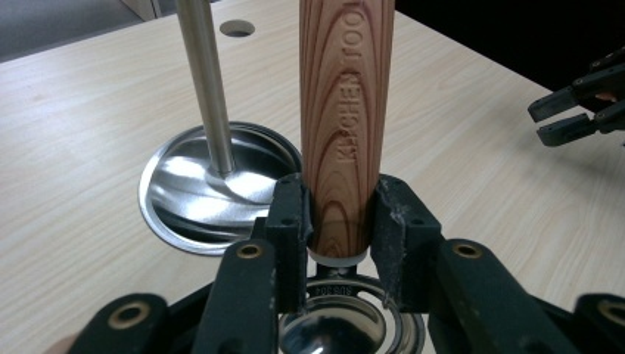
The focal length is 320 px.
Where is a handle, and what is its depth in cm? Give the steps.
Pixel: (347, 111)
Opposite edges: (301, 132), (382, 132)
Size in the image = 382 - 301 = 81 px
True size ≈ 2.3 cm
Depth = focal length * true size / size in the image = 320 * 2.3 / 81 = 9.1 cm
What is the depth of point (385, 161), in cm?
32.7
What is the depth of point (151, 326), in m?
0.053
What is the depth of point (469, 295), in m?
0.057
